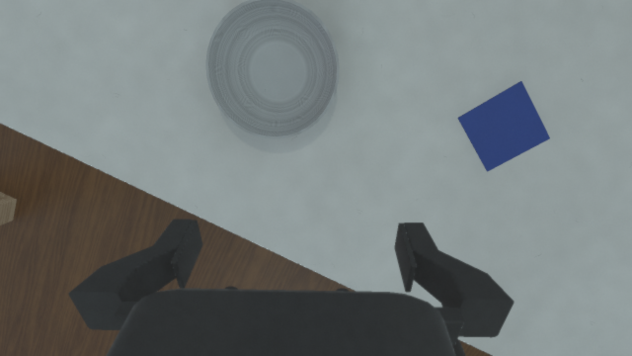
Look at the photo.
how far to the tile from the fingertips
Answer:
That's about 34.7 centimetres.
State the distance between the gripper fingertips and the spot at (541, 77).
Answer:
Roughly 37.5 centimetres.
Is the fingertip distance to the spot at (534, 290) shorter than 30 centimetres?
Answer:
No
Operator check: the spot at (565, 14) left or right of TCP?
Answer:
Right.
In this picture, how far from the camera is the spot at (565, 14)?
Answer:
Somewhere near 36.2 centimetres.
